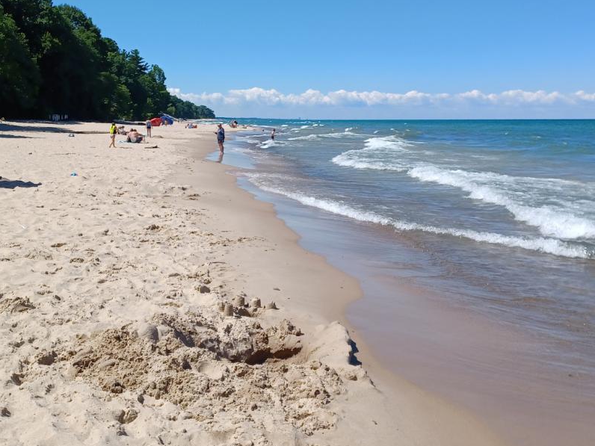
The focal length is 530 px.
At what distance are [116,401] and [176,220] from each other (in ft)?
21.5

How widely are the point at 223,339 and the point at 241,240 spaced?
14.6ft

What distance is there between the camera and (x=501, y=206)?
1435cm

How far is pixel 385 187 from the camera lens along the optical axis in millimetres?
18439

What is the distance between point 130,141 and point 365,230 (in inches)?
949

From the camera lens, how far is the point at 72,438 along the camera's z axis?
351 centimetres

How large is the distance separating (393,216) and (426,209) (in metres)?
1.49

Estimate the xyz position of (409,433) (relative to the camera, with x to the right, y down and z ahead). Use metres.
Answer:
(0.83, 1.56, 3.94)

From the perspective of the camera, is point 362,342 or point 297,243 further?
point 297,243

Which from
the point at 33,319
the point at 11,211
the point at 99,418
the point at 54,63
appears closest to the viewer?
the point at 99,418

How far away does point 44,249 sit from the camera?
7.57m

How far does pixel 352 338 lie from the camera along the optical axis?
564cm

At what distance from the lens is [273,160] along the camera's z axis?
97.8 ft

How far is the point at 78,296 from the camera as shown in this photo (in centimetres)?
585

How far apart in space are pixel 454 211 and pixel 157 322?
10333 mm

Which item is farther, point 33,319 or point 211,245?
point 211,245

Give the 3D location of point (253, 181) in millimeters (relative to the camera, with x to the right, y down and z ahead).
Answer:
(-1575, -1495, 19136)

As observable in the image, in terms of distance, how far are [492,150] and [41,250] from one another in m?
37.0

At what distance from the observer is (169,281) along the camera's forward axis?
660 centimetres

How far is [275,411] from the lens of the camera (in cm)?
398

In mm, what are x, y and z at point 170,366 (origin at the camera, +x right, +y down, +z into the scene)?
(-1038, 1169, 4356)

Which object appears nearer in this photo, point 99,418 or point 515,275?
point 99,418

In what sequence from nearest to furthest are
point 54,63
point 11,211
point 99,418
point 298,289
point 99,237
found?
point 99,418, point 298,289, point 99,237, point 11,211, point 54,63
